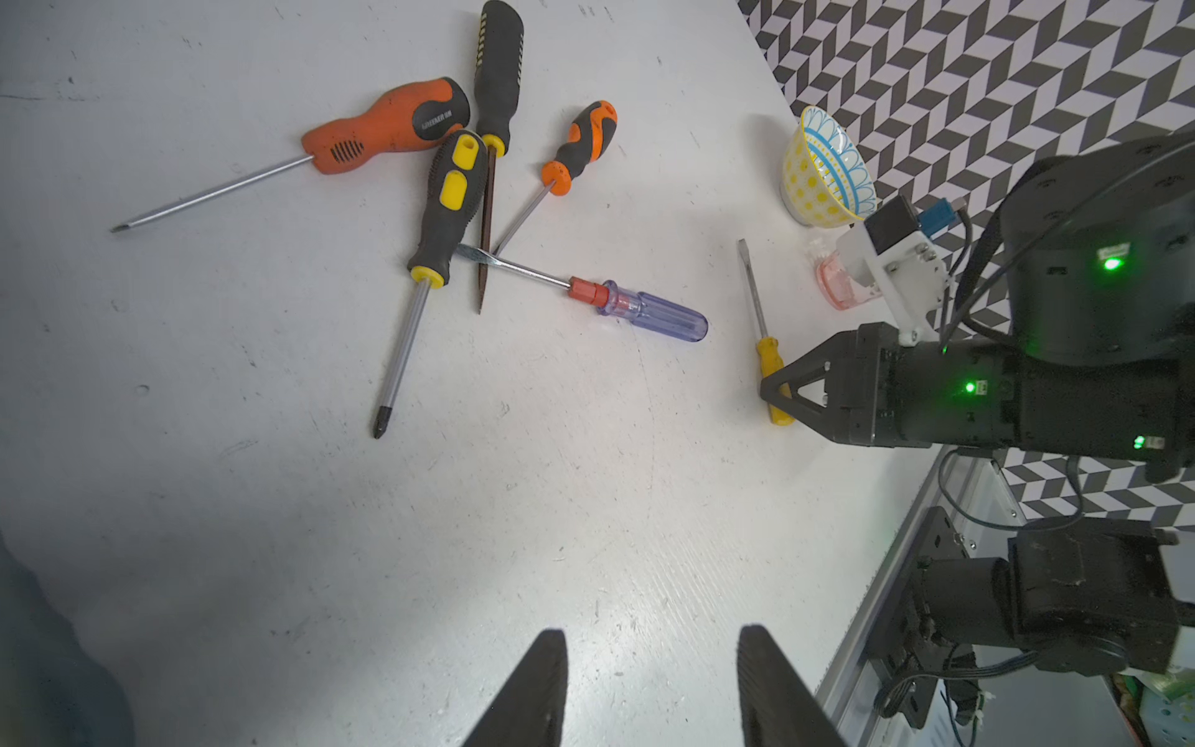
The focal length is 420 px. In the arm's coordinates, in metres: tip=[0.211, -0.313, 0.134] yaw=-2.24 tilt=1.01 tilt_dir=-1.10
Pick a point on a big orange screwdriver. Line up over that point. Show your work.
Big orange screwdriver: at (387, 124)
Spot straight below the gripper: (485, 614)
Gap right in the image ~ -0.083 m
Gap up in the image ~ 0.206 m
Image right, in the arm's axes = (cos(yaw), sin(yaw)) = (cos(-2.24), sin(-2.24)) = (-0.620, -0.784)
Image up, in the arm's axes = (-sin(yaw), cos(yaw)) = (0.784, -0.620)
Move = gap right * image right + gap up * image up = -0.083 * (-0.620, -0.784) + 0.206 * (0.784, -0.620) = (0.213, -0.063) m
Goal = tip + move = (0.211, -0.313) + (0.213, -0.063) = (0.424, -0.376) m
Length of the move = sqrt(0.213**2 + (-0.063)**2) = 0.222 m
Lined up before moving (within 0.02 m)? 0.222 >= 0.02, so no
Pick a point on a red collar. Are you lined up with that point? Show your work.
Red collar: at (588, 292)
Spot straight below the gripper: (485, 614)
Gap right in the image ~ 0.035 m
Gap up in the image ~ 0.163 m
Image right, in the arm's axes = (cos(yaw), sin(yaw)) = (cos(-2.24), sin(-2.24)) = (-0.620, -0.784)
Image up, in the arm's axes = (-sin(yaw), cos(yaw)) = (0.784, -0.620)
Move = gap right * image right + gap up * image up = 0.035 * (-0.620, -0.784) + 0.163 * (0.784, -0.620) = (0.106, -0.129) m
Goal = tip + move = (0.211, -0.313) + (0.106, -0.129) = (0.317, -0.442) m
Length of the move = sqrt(0.106**2 + (-0.129)**2) = 0.167 m
Lined up (within 0.02 m)? 0.167 >= 0.02, so no
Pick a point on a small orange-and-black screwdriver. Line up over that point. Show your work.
Small orange-and-black screwdriver: at (582, 146)
Spot straight below the gripper: (485, 614)
Gap right in the image ~ 0.019 m
Gap up in the image ~ 0.258 m
Image right, in the arm's axes = (cos(yaw), sin(yaw)) = (cos(-2.24), sin(-2.24)) = (-0.620, -0.784)
Image up, in the arm's axes = (-sin(yaw), cos(yaw)) = (0.784, -0.620)
Move = gap right * image right + gap up * image up = 0.019 * (-0.620, -0.784) + 0.258 * (0.784, -0.620) = (0.190, -0.175) m
Goal = tip + move = (0.211, -0.313) + (0.190, -0.175) = (0.401, -0.488) m
Length of the move = sqrt(0.190**2 + (-0.175)**2) = 0.258 m
Lined up before moving (within 0.02 m)? 0.258 >= 0.02, so no
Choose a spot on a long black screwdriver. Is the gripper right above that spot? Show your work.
Long black screwdriver: at (495, 66)
Spot straight below the gripper: (485, 614)
Gap right in the image ~ -0.040 m, after correcting for the viewing angle (in raw pixels, the point is right of the landing spot)
Gap up in the image ~ 0.274 m
Image right, in the arm's axes = (cos(yaw), sin(yaw)) = (cos(-2.24), sin(-2.24)) = (-0.620, -0.784)
Image up, in the arm's axes = (-sin(yaw), cos(yaw)) = (0.784, -0.620)
Move = gap right * image right + gap up * image up = -0.040 * (-0.620, -0.784) + 0.274 * (0.784, -0.620) = (0.240, -0.139) m
Goal = tip + move = (0.211, -0.313) + (0.240, -0.139) = (0.451, -0.452) m
Length of the move = sqrt(0.240**2 + (-0.139)**2) = 0.277 m
Lined up (within 0.02 m)? 0.277 >= 0.02, so no
